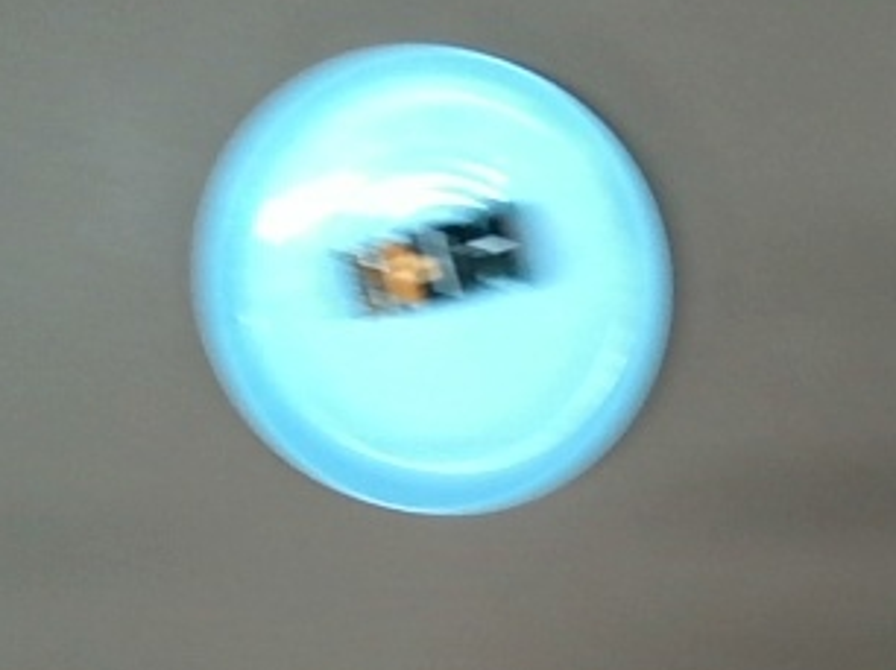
Q1. teleop here, will the light blue plate fit between the pads at 12 cm open? True or false?
A1. false

Q2. What distance separates the light blue plate from the camera (centimetres)?
A2. about 47.8 cm

